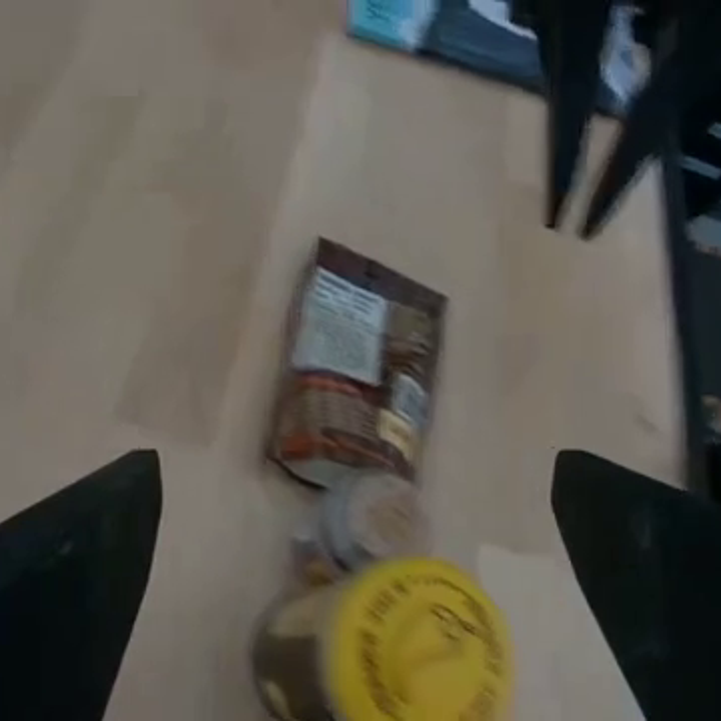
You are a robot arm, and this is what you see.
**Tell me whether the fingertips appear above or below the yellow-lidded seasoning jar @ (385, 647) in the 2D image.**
above

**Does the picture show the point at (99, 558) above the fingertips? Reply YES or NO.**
NO

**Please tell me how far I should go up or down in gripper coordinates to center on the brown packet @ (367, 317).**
down: 3.0cm

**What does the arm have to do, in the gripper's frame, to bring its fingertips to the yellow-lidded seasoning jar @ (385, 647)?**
right: 1.0cm, down: 6.3cm and forward: 2.8cm

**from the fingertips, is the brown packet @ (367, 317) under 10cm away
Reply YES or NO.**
NO

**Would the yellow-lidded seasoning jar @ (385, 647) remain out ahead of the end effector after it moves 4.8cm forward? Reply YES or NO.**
NO

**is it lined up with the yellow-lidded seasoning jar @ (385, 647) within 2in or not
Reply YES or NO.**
NO

